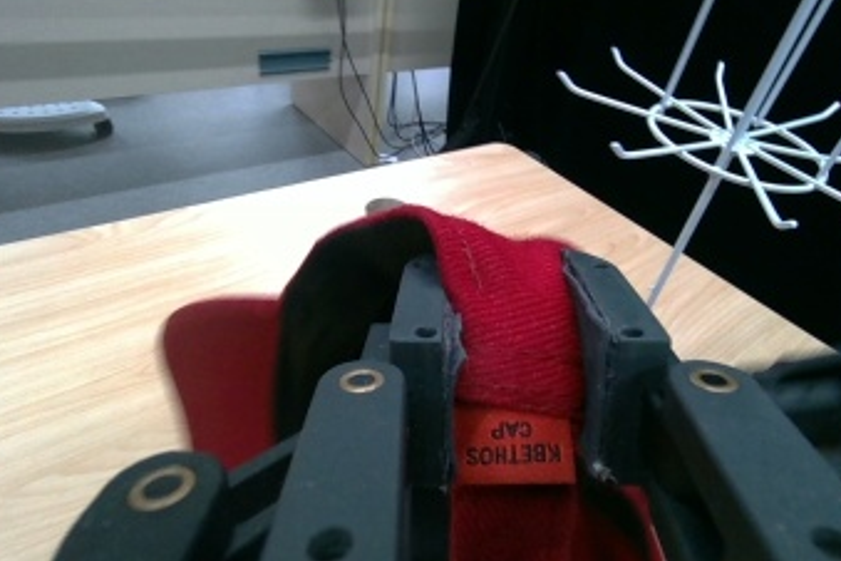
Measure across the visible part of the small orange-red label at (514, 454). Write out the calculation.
Real span ≈ 1.1 cm
Opposite edges: (514, 413), (514, 485)
Span in pixels = 485 - 413 = 72 px
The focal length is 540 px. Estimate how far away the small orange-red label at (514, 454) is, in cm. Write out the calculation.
Distance from the camera = focal length × real span / span in pixels = 540 × 1.1 / 72 = 8.2 cm
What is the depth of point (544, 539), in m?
0.090
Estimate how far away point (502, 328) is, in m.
0.091
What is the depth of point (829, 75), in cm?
88.6
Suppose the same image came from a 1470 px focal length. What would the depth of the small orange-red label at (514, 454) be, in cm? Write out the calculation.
Distance from the camera = focal length × real span / span in pixels = 1470 × 1.1 / 72 = 22.5 cm
